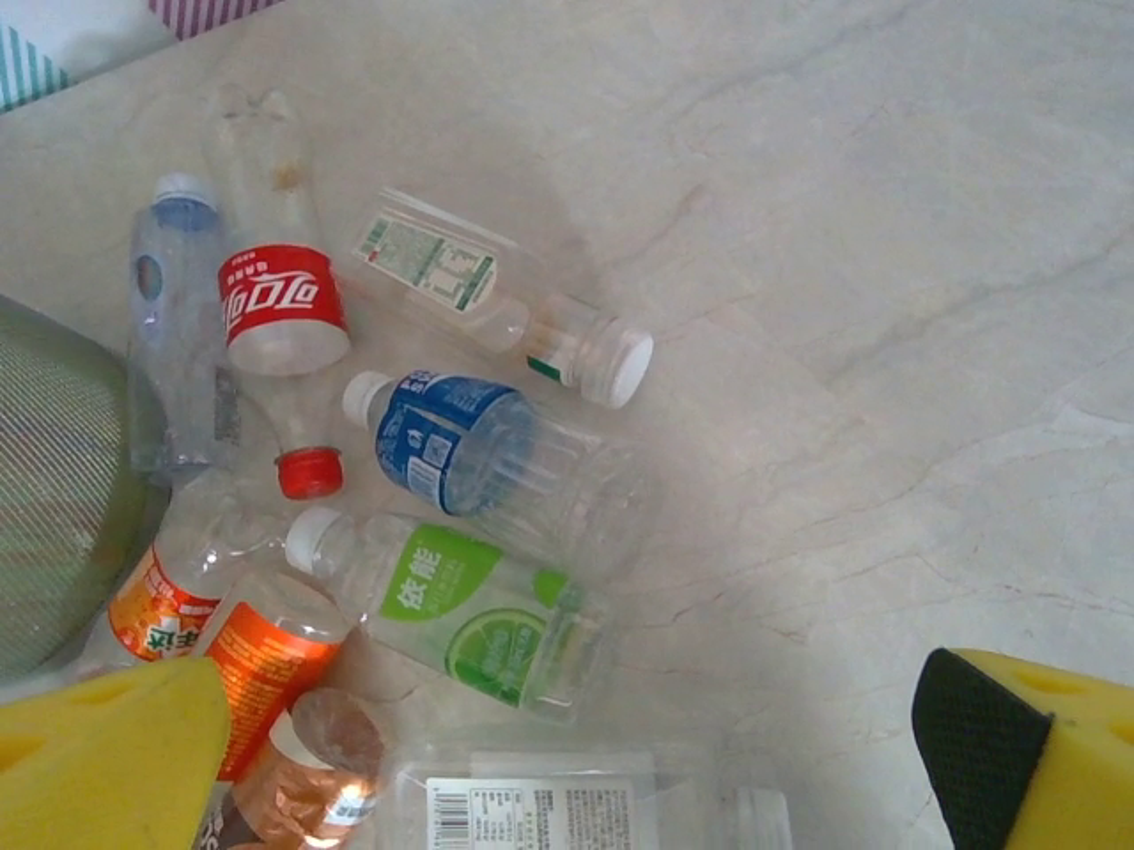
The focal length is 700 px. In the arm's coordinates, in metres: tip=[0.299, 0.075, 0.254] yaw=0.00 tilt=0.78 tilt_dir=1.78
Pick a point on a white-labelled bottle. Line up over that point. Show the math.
White-labelled bottle: pixel (498, 620)
Spot straight below the gripper: (675, 652)
Offset right in the picture: about -0.067 m
Offset up in the picture: about 0.014 m
Picture right, in the arm's axes = (cos(yaw), sin(yaw)) = (cos(0.00), sin(0.00)) = (1.000, 0.000)
Picture up, in the arm's axes = (-sin(yaw), cos(yaw)) = (0.000, 1.000)
Move = offset right * picture right + offset up * picture up = -0.067 * (1.000, 0.000) + 0.014 * (0.000, 1.000) = (-0.067, 0.014) m
Target = tip + move = (0.299, 0.075) + (-0.067, 0.014) = (0.232, 0.089) m
Distance to move = sqrt((-0.067)^2 + 0.014^2) = 0.068 m
Lined up already (within 0.02 m)? 0.068 >= 0.02, so no
